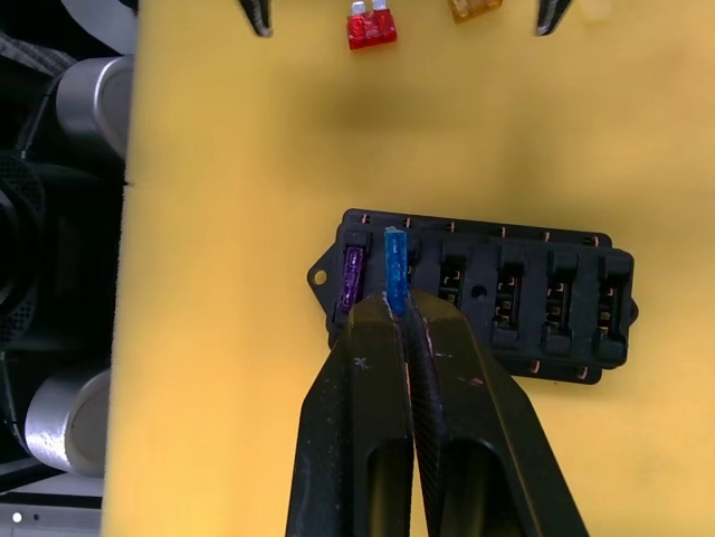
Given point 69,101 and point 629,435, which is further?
point 69,101

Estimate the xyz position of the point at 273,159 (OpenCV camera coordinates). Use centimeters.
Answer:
(-3.2, -4.2, 16.6)

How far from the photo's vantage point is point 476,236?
12.9 cm

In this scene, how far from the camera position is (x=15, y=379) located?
28.2cm

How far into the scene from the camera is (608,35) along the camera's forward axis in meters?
0.157

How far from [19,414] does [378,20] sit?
1.083ft

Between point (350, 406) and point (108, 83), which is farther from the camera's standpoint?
point (108, 83)

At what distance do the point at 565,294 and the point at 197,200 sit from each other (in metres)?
0.135

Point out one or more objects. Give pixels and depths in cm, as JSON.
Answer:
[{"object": "fuse box", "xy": [480, 295], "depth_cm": 12.8}, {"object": "seated purple fuse", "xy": [352, 280], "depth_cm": 12.9}, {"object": "blue fuse", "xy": [393, 269], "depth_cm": 9.7}]

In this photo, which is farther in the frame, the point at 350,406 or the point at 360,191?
the point at 360,191

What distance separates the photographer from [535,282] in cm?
12.6

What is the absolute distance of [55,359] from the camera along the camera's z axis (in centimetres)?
30.2

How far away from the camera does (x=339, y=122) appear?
0.541ft

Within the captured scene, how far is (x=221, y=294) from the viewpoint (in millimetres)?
163

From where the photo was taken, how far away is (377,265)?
0.131m

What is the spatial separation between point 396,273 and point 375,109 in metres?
0.092

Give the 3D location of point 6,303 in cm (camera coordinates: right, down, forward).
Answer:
(-21.0, 2.1, 25.7)
